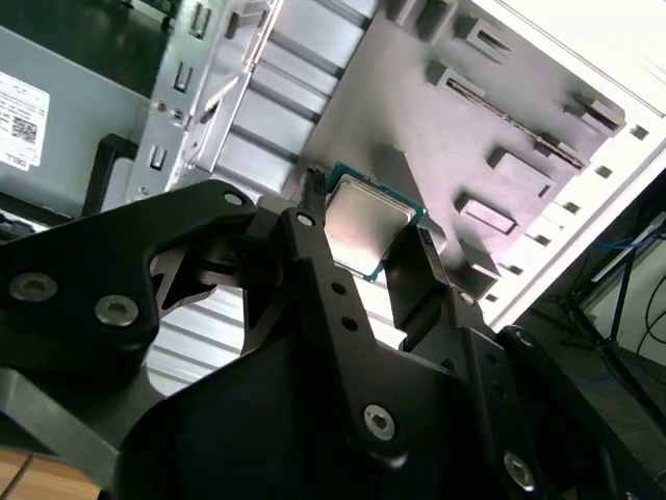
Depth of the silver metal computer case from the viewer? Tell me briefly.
Depth: 17.9 centimeters.
